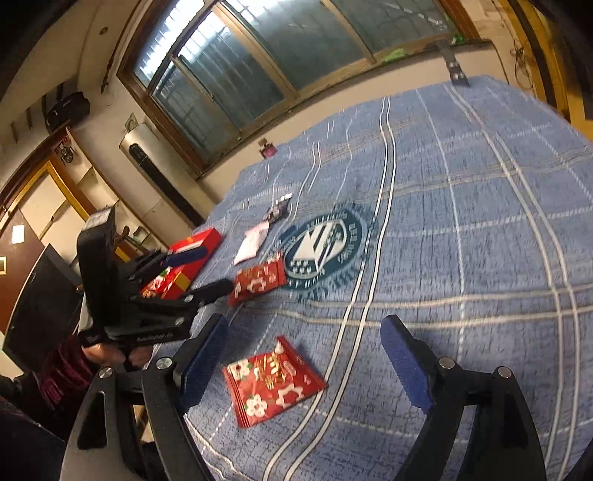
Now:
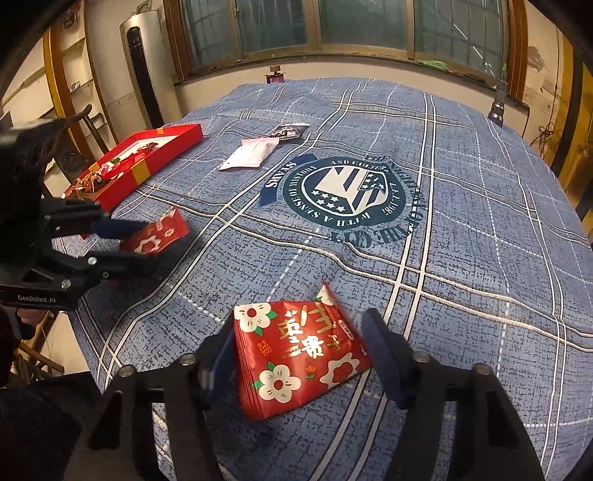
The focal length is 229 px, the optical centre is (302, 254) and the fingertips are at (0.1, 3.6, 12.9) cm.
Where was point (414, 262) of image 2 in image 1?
[362, 297]
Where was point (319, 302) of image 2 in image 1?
[274, 352]
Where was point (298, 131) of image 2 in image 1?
[282, 208]
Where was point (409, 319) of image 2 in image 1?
[354, 349]
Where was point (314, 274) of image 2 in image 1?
[284, 332]
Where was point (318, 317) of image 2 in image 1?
[272, 362]
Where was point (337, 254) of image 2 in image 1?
[300, 312]
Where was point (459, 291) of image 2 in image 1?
[404, 310]
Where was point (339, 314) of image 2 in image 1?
[288, 357]
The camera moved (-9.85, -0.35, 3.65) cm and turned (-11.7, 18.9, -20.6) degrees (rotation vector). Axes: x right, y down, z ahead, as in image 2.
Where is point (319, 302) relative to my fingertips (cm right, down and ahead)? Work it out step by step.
Same point in image 1: (274, 352)
Lens distortion: small
Corrected for the turn = (274, 352) rotated by (11.7, -18.9, 20.6) degrees = (169, 279)
Disparity in x = 169 - 319 = -150 px
Pixels from centre = 169 - 302 = -133 px
Depth = (focal length × move right - pixels from centre × move ahead) / disparity = (229 × (-9.85) - (-133) × 3.65) / (-150) = (-2255.65 - (-485.45)) / (-150) = -1770.2 / (-150) = 11.8 cm
Right of the camera = (x - centre x) × depth / focal length = (319 - 302) × 11.8 / 229 = 0.9 cm
Down from the camera = (y - centre y) × depth / focal length = (302 - 254) × 11.8 / 229 = 2.5 cm
From the fingertips = (right, down, depth) - fingertips = (0.9, 2.5, 11.8) - (0.1, 3.6, 12.9) = (0.8, -1.1, -1.1) cm
Would the fingertips close on that exact spot? maybe
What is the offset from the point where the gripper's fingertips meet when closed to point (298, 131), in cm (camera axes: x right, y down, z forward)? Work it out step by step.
Same point in image 1: (282, 208)
Lens distortion: significant, but it mostly cancels in the depth
Corrected for the turn = (282, 208) rotated by (11.7, -18.9, 20.6) degrees = (228, 132)
Disparity in x = 228 - 298 = -70 px
Pixels from centre = 228 - 302 = -74 px
Depth = (focal length × move right - pixels from centre × move ahead) / disparity = (229 × (-9.85) - (-74) × 3.65) / (-70) = (-2255.65 - (-270.1)) / (-70) = -1985.55 / (-70) = 28.4 cm
Right of the camera ≈ -0.5 cm
Down from the camera ≈ -17.0 cm
From the fingertips = (right, down, depth) - fingertips = (-0.5, -17.0, 28.4) - (0.1, 3.6, 12.9) = (-0.6, -20.6, 15.5) cm
Would the fingertips close on that exact spot? no
